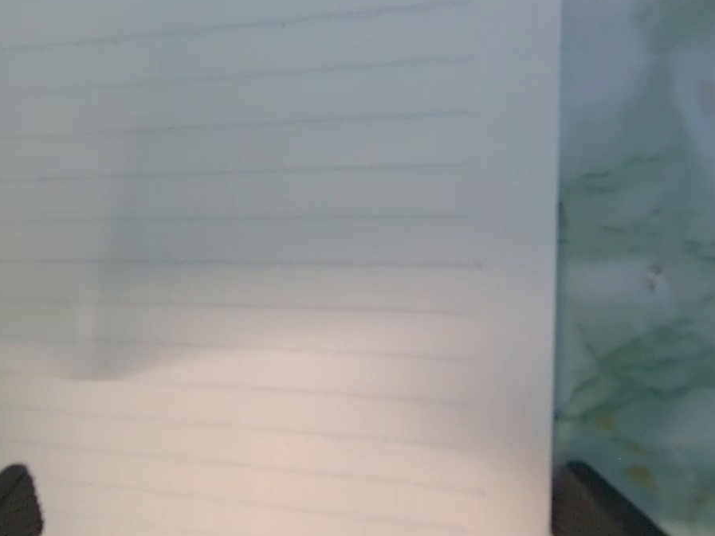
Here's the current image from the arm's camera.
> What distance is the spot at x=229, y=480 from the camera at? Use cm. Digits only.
11.7
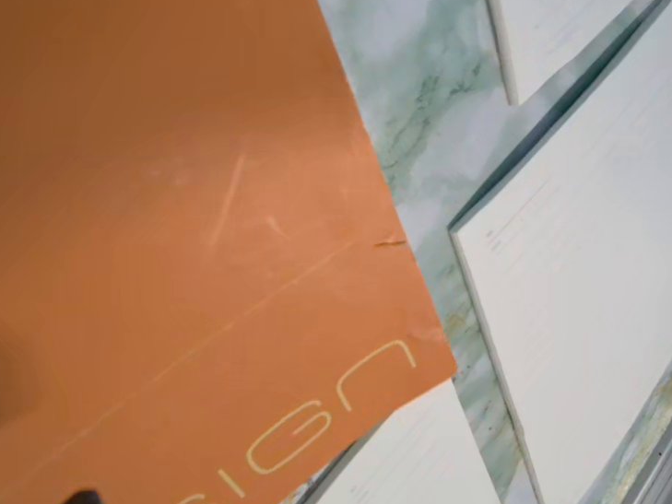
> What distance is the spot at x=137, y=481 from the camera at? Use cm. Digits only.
14.5
